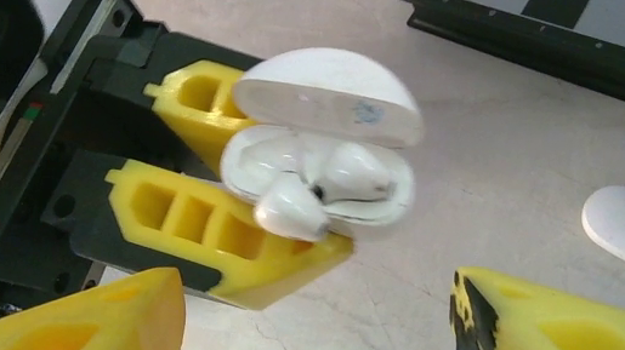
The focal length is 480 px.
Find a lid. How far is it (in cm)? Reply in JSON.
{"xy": [334, 92], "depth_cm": 11.0}
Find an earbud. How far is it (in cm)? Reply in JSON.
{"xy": [288, 211], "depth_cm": 10.1}
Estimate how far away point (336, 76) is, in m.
0.11
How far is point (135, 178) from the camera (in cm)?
11.9
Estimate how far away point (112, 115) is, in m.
0.14
